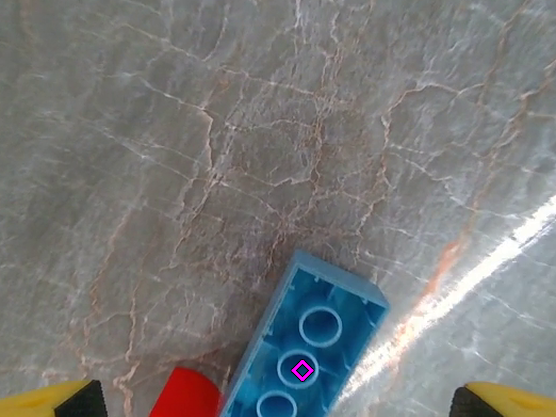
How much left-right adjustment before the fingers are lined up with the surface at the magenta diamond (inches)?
right 0.3 inches
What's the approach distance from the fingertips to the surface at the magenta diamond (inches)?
about 1.4 inches
